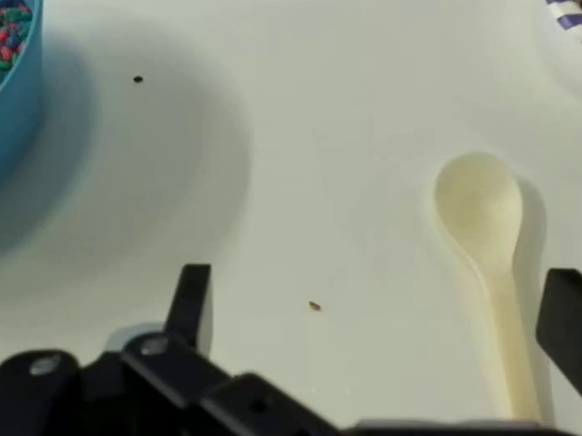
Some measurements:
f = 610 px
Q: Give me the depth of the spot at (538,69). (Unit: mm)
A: Roughly 302 mm.
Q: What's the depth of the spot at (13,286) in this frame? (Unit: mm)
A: Roughly 268 mm from the viewpoint.
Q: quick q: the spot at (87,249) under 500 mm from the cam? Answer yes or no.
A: Yes.
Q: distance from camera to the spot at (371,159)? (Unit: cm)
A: About 29 cm from the camera.
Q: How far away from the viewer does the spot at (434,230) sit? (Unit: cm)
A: The depth is 27 cm.
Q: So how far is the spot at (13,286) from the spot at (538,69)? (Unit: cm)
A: 27 cm or so.
